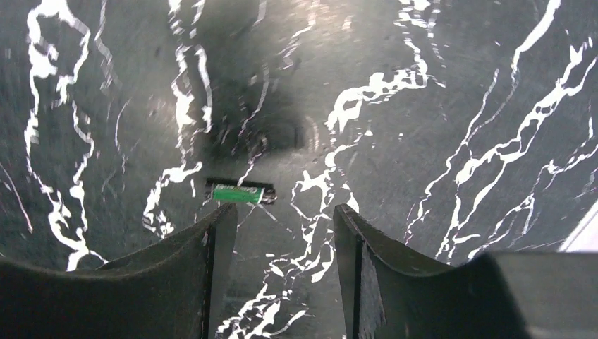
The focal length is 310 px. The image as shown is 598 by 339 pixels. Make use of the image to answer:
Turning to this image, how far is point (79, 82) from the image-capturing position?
0.489ft

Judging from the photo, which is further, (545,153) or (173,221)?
(545,153)

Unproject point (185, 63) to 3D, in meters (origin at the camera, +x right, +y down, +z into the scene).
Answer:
(-0.058, -0.055, 0.154)

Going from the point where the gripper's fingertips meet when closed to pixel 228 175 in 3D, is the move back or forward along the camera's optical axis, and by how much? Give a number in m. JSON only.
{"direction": "forward", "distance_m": 0.036}

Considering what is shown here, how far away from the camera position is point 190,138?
0.171 meters

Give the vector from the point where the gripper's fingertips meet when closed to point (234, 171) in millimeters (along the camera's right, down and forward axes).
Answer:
(-32, -18, 36)

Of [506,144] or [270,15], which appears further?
[506,144]

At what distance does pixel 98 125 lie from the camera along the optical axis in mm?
159

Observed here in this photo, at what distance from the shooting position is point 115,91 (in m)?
0.154

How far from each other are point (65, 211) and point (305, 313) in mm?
187

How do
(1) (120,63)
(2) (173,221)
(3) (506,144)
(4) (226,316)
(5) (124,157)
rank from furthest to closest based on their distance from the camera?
(4) (226,316) > (3) (506,144) > (2) (173,221) > (5) (124,157) > (1) (120,63)

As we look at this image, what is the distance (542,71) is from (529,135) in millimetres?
44

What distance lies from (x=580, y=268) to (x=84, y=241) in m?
0.228

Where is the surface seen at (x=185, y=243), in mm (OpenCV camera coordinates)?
(-34, 21, 91)

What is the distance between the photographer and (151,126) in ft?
0.539

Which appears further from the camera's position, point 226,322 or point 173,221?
point 226,322

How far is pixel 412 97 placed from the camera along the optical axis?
0.606ft

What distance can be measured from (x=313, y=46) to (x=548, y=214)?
24.6 centimetres

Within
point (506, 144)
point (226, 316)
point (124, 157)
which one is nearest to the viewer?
point (124, 157)

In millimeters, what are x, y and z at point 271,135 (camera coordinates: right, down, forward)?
(-17, -22, 179)

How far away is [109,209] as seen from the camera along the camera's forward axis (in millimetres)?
181

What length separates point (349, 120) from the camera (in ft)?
0.604

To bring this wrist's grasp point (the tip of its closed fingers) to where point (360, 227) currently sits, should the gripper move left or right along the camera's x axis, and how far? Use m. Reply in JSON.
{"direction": "right", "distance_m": 0.029}

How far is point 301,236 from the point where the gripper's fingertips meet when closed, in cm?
7.3

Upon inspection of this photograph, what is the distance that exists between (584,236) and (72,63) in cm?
41.4

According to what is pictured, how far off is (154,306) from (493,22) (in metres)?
0.213

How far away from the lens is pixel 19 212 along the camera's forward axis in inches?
6.76
